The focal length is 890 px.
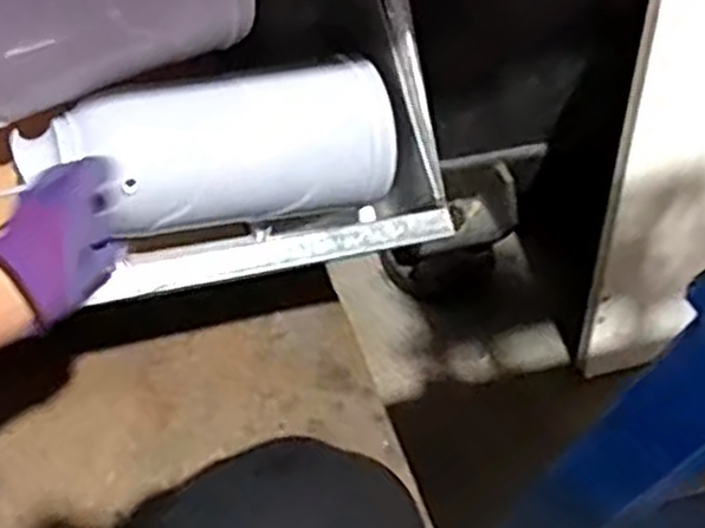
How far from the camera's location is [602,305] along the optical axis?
120.8 cm

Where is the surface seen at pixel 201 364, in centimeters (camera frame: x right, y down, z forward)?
(-17.2, 11.1, 100.6)

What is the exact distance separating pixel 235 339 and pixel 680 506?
0.487 metres

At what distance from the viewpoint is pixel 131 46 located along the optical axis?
0.798 m

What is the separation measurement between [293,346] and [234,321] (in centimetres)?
7.2

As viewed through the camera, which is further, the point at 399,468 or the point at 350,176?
the point at 399,468

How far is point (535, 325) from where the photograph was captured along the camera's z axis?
1.334 meters

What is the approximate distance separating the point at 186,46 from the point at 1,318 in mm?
403

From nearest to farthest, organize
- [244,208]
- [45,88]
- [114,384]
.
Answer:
[45,88], [244,208], [114,384]

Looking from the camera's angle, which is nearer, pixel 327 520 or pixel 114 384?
pixel 327 520

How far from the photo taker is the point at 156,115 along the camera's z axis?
0.825 metres

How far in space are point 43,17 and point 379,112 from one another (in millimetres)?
336

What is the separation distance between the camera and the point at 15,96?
77.3 centimetres

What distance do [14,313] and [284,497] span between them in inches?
8.32

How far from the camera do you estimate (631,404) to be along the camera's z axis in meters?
0.647

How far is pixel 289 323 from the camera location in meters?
1.045

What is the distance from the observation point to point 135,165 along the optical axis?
31.90 inches

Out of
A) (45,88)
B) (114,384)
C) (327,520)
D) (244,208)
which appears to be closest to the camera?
(327,520)

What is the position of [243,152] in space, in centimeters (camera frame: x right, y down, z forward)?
(-10.6, -10.7, 84.5)

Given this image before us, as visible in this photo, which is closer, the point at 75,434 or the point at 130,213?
the point at 130,213

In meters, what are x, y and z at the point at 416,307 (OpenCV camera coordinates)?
(0.083, 0.057, 1.312)

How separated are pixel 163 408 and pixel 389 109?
40.3 centimetres

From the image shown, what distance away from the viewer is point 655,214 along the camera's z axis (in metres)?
1.135
